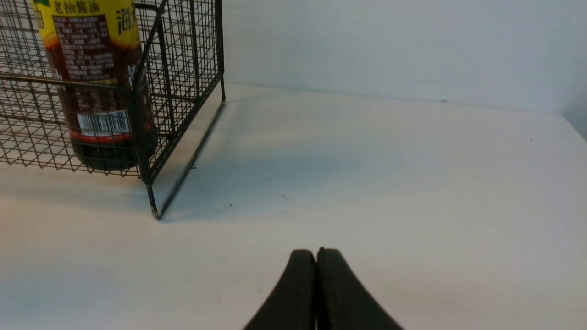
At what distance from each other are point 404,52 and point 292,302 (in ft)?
1.611

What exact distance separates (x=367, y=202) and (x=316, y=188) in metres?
0.049

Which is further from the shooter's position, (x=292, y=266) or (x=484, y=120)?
(x=484, y=120)

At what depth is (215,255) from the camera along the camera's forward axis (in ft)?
1.032

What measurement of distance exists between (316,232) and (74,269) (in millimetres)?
180

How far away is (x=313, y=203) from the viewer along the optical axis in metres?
0.371

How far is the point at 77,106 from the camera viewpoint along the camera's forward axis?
29.0 centimetres

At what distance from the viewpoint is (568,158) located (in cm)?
45.3

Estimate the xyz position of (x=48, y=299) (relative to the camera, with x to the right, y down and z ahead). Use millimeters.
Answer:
(-168, 84, 276)

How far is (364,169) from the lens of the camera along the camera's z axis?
42.0 cm

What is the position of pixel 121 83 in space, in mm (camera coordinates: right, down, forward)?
(-125, -61, 288)

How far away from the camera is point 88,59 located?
27.1 cm

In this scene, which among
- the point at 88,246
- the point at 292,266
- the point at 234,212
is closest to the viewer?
the point at 292,266

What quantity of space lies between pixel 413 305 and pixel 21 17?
0.558 meters

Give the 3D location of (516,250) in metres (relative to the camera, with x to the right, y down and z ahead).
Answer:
(0.170, 0.062, 0.332)

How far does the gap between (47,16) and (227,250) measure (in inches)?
7.68

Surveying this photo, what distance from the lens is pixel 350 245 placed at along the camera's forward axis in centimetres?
32.9

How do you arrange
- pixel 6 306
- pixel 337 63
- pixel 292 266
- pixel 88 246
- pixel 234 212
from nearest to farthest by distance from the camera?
1. pixel 292 266
2. pixel 6 306
3. pixel 88 246
4. pixel 234 212
5. pixel 337 63

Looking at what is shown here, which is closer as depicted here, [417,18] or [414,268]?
[414,268]

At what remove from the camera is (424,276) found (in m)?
0.306

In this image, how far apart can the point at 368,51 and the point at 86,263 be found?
0.396 m

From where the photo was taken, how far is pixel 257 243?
327mm

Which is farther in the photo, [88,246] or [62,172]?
[62,172]
